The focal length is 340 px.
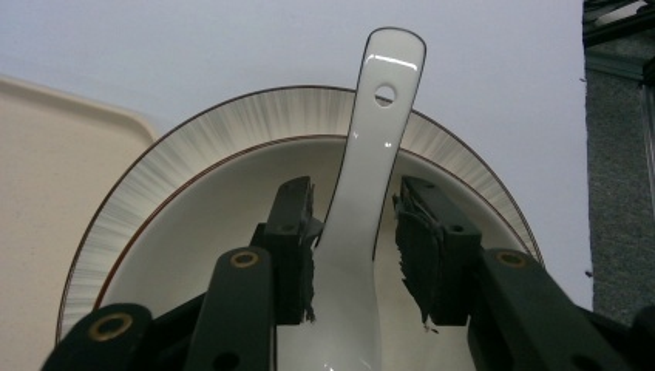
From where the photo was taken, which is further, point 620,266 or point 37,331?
point 620,266

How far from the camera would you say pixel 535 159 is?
0.189m

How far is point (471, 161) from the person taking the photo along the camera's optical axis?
153mm

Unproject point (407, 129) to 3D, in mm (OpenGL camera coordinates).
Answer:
(38, 27, -161)

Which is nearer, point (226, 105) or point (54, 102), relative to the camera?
point (226, 105)

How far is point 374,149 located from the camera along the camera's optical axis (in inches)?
3.71

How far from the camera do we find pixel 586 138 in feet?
0.645

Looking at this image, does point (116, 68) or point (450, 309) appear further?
point (116, 68)

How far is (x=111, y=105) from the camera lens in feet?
0.589

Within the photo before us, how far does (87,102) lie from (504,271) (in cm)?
21.0

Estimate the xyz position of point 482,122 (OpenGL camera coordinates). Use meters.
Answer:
(0.092, 0.037, -0.198)

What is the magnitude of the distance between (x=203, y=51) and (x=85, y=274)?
0.484ft

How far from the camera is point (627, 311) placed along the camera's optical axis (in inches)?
32.79

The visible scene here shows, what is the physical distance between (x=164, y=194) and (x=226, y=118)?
0.045m

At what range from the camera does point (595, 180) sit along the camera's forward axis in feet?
3.199

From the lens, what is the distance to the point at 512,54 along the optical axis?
221 mm

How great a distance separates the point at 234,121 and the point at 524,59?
0.192 metres
